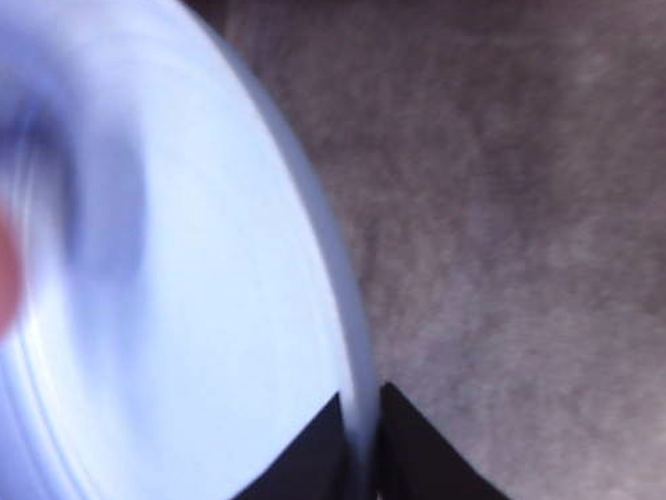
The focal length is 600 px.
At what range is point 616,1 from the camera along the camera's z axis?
173mm

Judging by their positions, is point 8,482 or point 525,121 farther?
point 8,482

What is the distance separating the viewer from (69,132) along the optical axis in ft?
0.603

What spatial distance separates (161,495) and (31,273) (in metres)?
0.091

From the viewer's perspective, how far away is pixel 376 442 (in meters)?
0.098

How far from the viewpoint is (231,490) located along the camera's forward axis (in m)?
0.156

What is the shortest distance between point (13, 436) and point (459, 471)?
191mm

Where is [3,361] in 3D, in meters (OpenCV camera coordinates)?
(-0.119, 0.040, 0.225)

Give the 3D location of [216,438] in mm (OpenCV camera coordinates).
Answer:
(-31, 50, 161)

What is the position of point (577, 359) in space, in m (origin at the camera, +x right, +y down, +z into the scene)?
(0.074, 0.033, 0.179)

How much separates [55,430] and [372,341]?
0.382 feet

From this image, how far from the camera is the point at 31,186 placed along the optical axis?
206 mm

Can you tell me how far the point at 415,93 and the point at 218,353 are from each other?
11.9 centimetres

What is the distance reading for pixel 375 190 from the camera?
229 millimetres

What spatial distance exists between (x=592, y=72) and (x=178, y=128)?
12.0 cm

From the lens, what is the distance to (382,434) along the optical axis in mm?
100

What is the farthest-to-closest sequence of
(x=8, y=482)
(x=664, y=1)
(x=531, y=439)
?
(x=8, y=482)
(x=531, y=439)
(x=664, y=1)

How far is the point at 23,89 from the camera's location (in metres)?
0.184

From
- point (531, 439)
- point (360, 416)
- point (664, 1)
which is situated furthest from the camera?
point (531, 439)

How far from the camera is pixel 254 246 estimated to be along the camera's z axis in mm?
138

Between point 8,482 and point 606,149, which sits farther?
point 8,482

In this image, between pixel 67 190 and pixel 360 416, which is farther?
pixel 67 190

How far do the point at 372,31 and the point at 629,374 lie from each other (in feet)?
0.495
